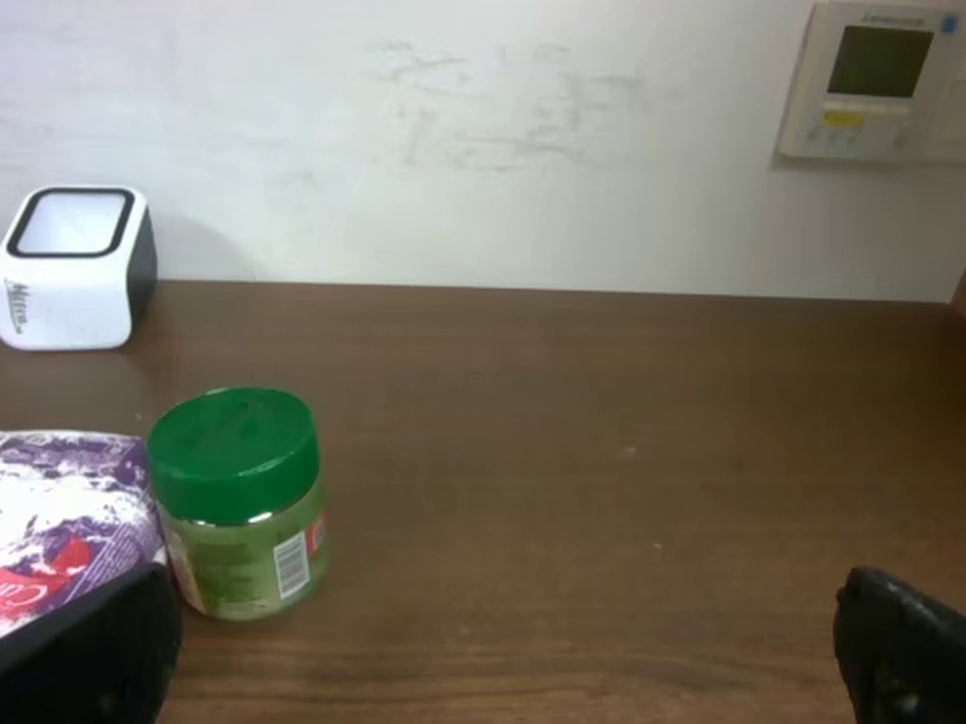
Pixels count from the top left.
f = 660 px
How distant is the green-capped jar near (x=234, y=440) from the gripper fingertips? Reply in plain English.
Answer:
My estimate: 20.3 cm.
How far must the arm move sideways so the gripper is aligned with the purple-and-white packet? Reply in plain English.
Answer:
I'd say 19.4 cm to the left.
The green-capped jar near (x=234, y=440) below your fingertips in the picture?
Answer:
No.
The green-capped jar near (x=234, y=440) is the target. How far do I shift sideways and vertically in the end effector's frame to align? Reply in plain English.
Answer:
Move the gripper 11.0 cm to the left and 7.0 cm down.
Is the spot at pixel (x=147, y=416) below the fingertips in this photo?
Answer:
No.
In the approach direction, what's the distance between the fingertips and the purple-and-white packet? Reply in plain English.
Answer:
Still 13.2 cm.
